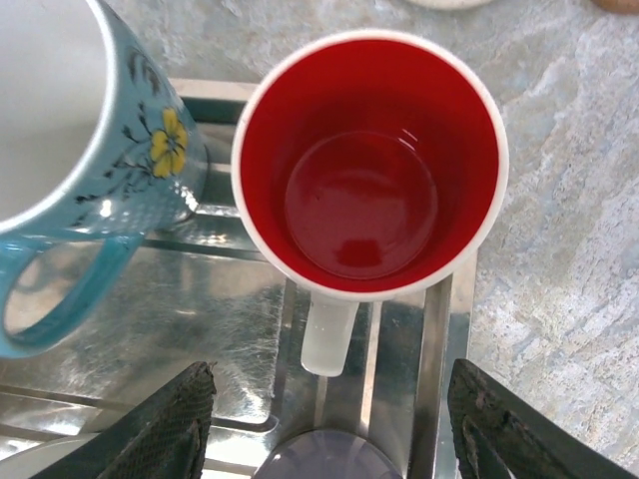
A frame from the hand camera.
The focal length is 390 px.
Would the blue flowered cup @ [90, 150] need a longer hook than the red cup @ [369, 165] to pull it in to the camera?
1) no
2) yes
1) no
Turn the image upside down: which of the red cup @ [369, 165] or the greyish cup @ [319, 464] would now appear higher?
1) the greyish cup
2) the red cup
1) the greyish cup
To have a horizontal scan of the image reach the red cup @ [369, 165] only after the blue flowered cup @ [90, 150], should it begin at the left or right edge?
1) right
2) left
2) left
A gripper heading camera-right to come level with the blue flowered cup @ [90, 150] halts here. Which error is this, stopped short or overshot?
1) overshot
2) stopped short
1) overshot
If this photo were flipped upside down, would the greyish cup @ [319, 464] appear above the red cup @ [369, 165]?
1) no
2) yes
2) yes
